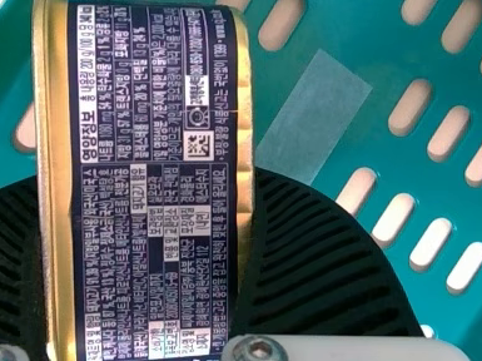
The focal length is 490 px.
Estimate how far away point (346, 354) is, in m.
0.068
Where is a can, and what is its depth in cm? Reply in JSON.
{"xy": [152, 307], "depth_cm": 10.9}
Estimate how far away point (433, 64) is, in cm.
17.8
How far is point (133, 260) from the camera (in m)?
0.108
